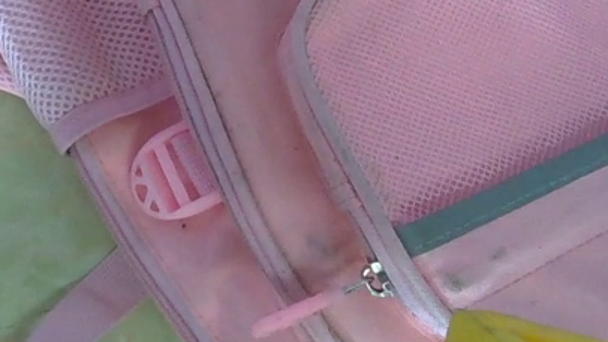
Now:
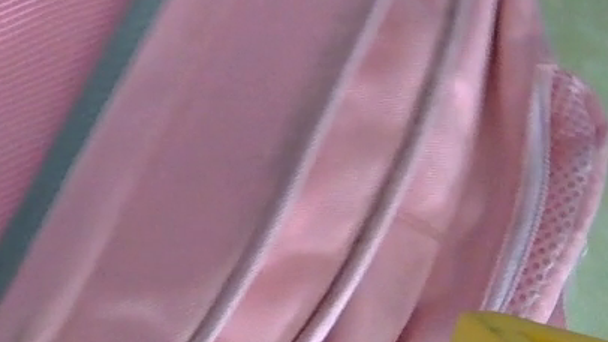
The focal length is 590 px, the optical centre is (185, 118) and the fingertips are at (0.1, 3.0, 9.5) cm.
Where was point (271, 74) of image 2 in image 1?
out of view
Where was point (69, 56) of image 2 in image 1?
[587, 105]
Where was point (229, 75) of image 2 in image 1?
out of view
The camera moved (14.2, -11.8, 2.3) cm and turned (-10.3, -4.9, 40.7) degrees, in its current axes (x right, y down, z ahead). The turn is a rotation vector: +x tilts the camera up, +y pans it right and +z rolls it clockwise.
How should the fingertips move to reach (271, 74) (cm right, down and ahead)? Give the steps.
Same point in image 1: out of view, so can't triangulate
Estimated depth: about 15.6 cm
Right of the camera = (x - centre x) * depth / focal length = (271 - 185) * 15.6 / 590 = 2.3 cm
Down from the camera = (y - centre y) * depth / focal length = (74 - 118) * 15.6 / 590 = -1.2 cm
Offset = (right, down, depth) - fingertips = (2.3, -1.2, 15.6) - (0.1, 3.0, 9.5) = (2.2, -4.2, 6.1) cm
Between the fingers? no
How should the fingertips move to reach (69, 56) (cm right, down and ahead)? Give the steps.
Same point in image 1: (587, 105)
Lens distortion: small
Without the rotation = (587, 105) rotated by (10.3, 4.9, -40.7) degrees = (530, -313)
Disparity in x = 530 - 69 = 461 px
Pixels from centre = 530 - 185 = 345 px
Depth = (focal length * move right - pixels from centre * move ahead) / disparity = (590 * 14.2 - 345 * 2.3) / 461 = (8378 - 793.5) / 461 = 7584.5 / 461 = 16.5 cm
Right of the camera = (x - centre x) * depth / focal length = (69 - 185) * 16.5 / 590 = -3.2 cm
Down from the camera = (y - centre y) * depth / focal length = (56 - 118) * 16.5 / 590 = -1.7 cm
Offset = (right, down, depth) - fingertips = (-3.2, -1.7, 16.5) - (0.1, 3.0, 9.5) = (-3.3, -4.7, 7.0) cm
Between the fingers? no
